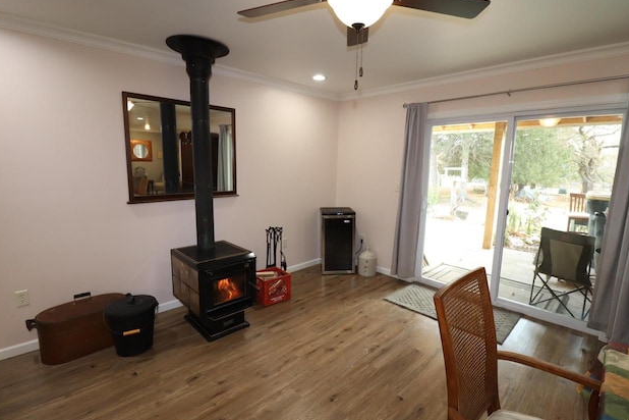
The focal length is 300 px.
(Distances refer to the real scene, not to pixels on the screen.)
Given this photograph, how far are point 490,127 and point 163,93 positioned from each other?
11.2ft

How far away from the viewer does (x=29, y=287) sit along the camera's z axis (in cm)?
235

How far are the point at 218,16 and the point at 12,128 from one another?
1706mm

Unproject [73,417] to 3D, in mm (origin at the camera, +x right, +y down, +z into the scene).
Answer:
(-1441, 1240, 1794)

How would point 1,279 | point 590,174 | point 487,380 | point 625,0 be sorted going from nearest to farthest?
point 487,380 → point 625,0 → point 1,279 → point 590,174

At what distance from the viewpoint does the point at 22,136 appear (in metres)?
2.24

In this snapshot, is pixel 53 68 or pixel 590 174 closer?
pixel 53 68

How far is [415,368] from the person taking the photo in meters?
2.32

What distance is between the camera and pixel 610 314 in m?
2.59

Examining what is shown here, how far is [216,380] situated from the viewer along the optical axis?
214 cm

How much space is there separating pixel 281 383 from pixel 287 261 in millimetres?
2139

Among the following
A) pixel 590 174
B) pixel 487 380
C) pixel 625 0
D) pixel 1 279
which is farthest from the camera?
pixel 590 174

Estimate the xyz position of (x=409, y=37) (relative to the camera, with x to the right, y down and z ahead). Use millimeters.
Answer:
(753, -1366, 2409)

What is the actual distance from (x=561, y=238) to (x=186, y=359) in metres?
3.61

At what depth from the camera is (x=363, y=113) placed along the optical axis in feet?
13.9

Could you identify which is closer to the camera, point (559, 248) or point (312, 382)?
point (312, 382)

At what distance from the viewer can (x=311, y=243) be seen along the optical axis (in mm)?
4488

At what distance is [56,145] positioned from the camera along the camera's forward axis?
237 centimetres

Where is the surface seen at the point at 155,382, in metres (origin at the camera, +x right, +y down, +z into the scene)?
(-1.11, 1.20, 2.09)

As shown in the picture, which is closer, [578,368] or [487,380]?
[487,380]

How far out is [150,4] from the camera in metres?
1.96

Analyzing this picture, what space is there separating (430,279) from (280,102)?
116 inches

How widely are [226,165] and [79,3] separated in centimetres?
171
